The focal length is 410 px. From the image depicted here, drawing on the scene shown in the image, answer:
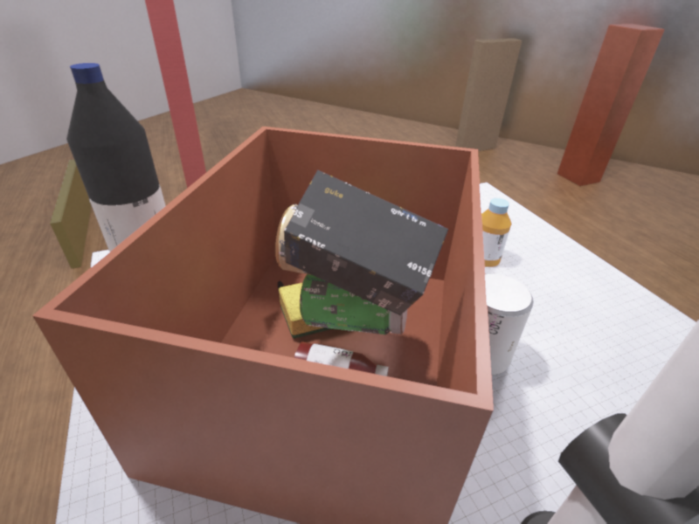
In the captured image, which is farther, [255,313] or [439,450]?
[255,313]

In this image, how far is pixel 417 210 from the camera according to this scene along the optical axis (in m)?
0.606

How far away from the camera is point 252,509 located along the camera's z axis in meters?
0.385

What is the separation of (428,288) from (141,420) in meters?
0.440

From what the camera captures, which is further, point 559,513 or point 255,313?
point 255,313

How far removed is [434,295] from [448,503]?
36.5 centimetres

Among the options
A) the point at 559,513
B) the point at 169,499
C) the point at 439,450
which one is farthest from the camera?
the point at 169,499

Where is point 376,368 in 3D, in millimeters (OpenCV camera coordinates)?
(30, 122, 473)

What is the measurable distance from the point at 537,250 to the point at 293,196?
1.475ft

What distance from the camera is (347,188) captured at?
34.9 cm

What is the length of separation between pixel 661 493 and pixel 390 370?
317mm

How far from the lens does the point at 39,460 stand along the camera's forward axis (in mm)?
1059

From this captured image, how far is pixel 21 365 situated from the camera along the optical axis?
1.297 m

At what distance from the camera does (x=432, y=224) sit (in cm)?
34.7

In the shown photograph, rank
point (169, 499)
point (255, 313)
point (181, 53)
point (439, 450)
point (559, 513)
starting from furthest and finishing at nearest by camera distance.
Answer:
point (181, 53)
point (255, 313)
point (169, 499)
point (559, 513)
point (439, 450)

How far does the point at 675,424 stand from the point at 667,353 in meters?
0.448

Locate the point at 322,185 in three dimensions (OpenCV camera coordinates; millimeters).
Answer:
(-22, -64, 347)

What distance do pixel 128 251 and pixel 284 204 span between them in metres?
0.325

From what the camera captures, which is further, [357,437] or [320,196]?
[320,196]

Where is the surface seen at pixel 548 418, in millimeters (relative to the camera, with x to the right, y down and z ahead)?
(228, 180, 474)

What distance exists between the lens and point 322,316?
0.481 meters

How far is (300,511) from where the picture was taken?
36.4cm

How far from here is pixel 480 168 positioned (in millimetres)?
2625
